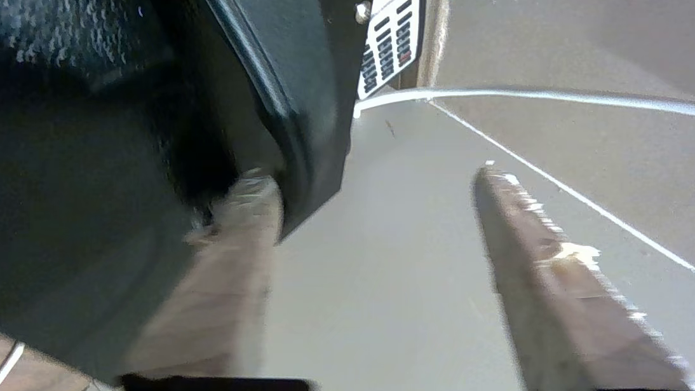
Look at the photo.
Prompt: Can you estimate how far point (357, 224) is from point (674, 309) in cm? No need to be exact.
Response: The distance from point (674, 309) to point (357, 224) is 35 centimeters.

Prompt: How much distance separates the camera from point (391, 236) in cm? No need to be exact.
Response: The estimated depth of point (391, 236) from the camera is 50 centimeters.

Prompt: what depth is point (424, 262) at
In cm, please. No need to be exact.
Response: In camera coordinates, point (424, 262) has a depth of 48 centimeters.

Prompt: Looking at this photo, would you say point (357, 224) is nearer to the camera than point (545, 84)? Write 1 for yes and 0 for no.
Response: 0

Prompt: I want to know how far point (372, 152) is from the camera. In cm, please. No need to be exact.
Response: Looking through the camera, point (372, 152) is about 53 centimeters away.

